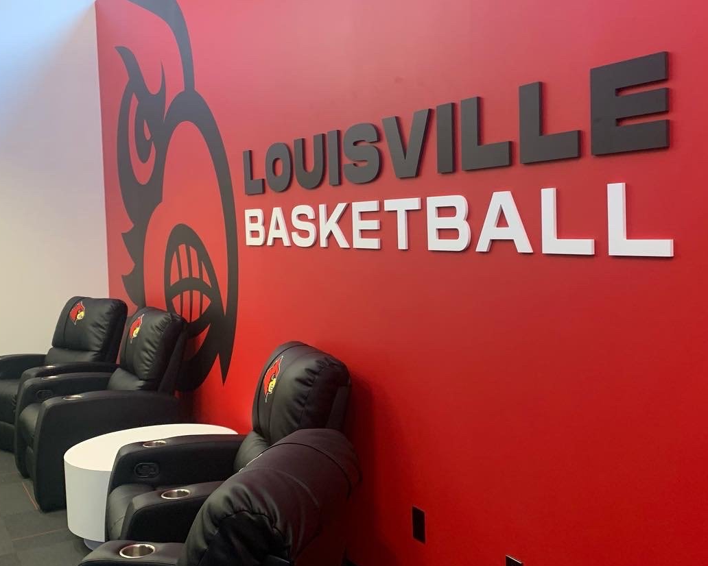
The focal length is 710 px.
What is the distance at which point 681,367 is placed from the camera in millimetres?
1634

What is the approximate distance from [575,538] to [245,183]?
8.03ft

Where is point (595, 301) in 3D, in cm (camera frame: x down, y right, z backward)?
(5, 64, -184)

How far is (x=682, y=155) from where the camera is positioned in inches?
62.7

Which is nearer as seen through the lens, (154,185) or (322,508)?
(322,508)

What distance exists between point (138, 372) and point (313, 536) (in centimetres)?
309

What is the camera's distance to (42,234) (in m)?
6.12

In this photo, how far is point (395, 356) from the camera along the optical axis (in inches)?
104

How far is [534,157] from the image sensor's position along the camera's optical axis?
1.96 meters

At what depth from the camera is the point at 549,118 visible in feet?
6.33

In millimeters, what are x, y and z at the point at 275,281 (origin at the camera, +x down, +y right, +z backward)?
(-10, -382, -3526)

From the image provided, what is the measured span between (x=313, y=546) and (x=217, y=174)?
289cm

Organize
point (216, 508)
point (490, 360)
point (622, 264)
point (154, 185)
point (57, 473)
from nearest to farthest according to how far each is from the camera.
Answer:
point (216, 508) < point (622, 264) < point (490, 360) < point (57, 473) < point (154, 185)

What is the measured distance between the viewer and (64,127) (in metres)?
6.16

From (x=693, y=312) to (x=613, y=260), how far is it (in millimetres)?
255

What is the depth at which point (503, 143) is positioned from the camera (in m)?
2.07

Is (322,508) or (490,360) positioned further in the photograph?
(490,360)

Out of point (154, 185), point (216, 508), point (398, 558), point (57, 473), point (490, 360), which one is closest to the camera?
point (216, 508)

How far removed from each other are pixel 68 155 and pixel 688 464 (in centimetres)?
575

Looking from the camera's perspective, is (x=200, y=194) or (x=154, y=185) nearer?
(x=200, y=194)

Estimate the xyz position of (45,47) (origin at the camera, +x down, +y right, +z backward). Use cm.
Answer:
(-196, -255, -604)

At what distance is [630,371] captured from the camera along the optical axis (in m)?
1.76

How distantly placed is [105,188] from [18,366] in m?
1.66
